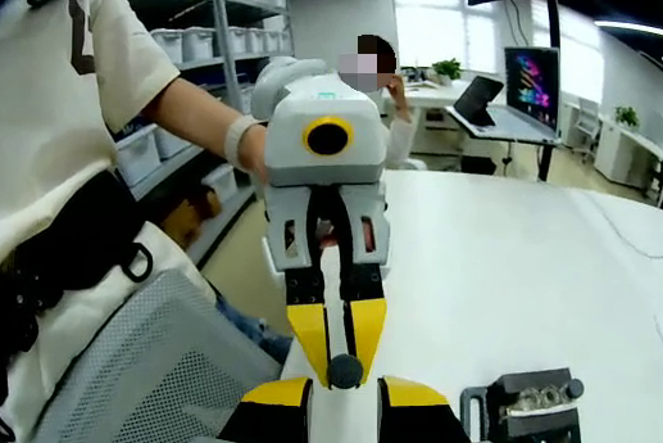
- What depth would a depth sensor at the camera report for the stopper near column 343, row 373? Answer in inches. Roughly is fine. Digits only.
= 5
